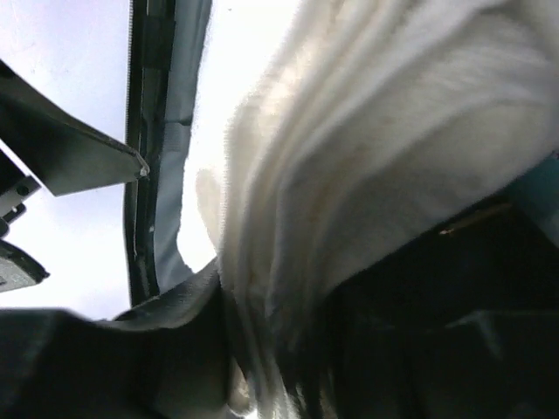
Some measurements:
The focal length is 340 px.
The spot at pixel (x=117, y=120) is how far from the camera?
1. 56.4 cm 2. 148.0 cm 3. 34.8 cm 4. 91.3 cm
1
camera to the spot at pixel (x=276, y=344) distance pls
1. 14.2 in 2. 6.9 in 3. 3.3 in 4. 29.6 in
3
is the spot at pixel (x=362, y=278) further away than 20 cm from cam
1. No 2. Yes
1
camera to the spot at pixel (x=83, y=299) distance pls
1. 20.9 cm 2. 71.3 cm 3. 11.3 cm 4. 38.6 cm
2
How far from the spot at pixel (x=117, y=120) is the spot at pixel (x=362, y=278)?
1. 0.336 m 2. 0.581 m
2
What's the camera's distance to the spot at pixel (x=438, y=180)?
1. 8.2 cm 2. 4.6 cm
1
